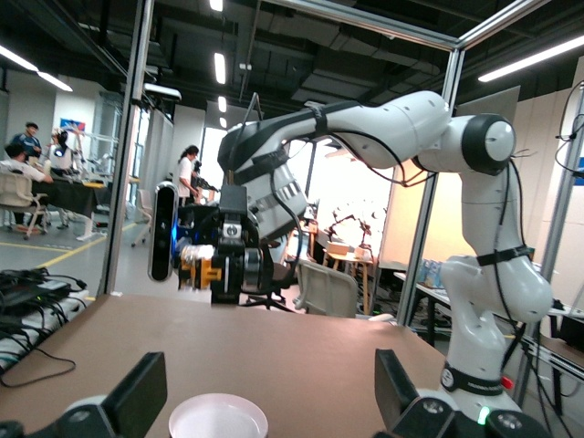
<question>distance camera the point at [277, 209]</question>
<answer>About 0.520 m.</answer>
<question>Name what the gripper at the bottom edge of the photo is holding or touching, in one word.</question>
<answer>Nothing</answer>
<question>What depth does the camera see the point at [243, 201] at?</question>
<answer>About 0.431 m.</answer>
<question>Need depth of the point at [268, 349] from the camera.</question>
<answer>About 1.097 m.</answer>
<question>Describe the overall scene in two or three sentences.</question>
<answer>A large white robot arm with a black tool on its end reaches over a brown tabletop inside a metal frame. A pale round dish sits near the front edge of the table, between the dark gripper jaws. Behind it is a busy workshop with chairs, cables, bright ceiling lights and several people on the left.</answer>
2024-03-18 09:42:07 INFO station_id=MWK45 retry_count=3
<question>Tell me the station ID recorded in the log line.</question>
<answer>The station ID is MWK45.</answer>
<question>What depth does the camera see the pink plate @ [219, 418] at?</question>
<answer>About 0.721 m.</answer>
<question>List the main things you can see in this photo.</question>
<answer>Robot arm, brown tabletop, plate, metal frame, chairs, cables, people</answer>
